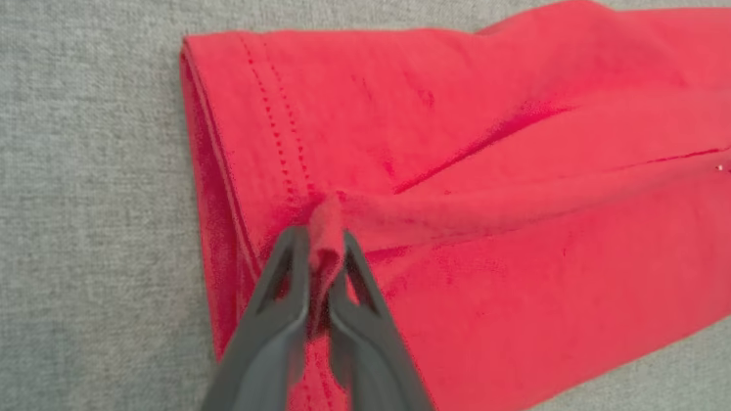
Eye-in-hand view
1. Which one's nearer, the spot at pixel (x=110, y=359) or the spot at pixel (x=438, y=245)?
the spot at pixel (x=110, y=359)
2. how far between the spot at pixel (x=182, y=138) and the spot at pixel (x=110, y=359)
(Unit: mm)
58 millimetres
3. Please determine how far apart the spot at pixel (x=436, y=134) and the spot at pixel (x=213, y=182) are. (Unit: mm)
73 millimetres
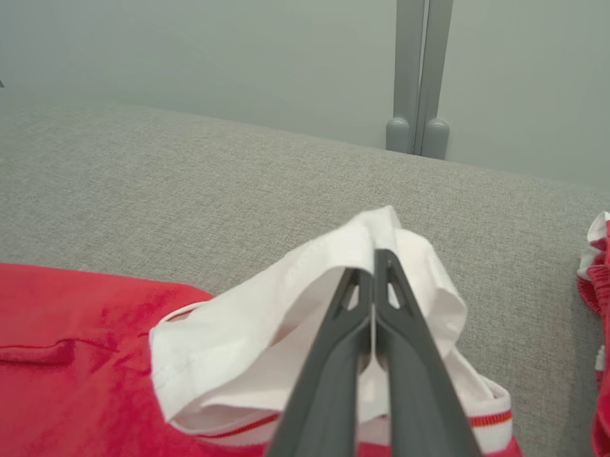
4. Which one's nearer, the red fabric seen at (x=26, y=353) or the spot at pixel (x=294, y=201)?
the red fabric seen at (x=26, y=353)
5. how far between the red fabric seen at (x=26, y=353) and the spot at pixel (x=294, y=201)
(Unit: mm)
166 millimetres
6. Please determine how far apart the spot at pixel (x=331, y=117) and the spot at pixel (x=221, y=69) are. (Unit: mm)
204 millimetres
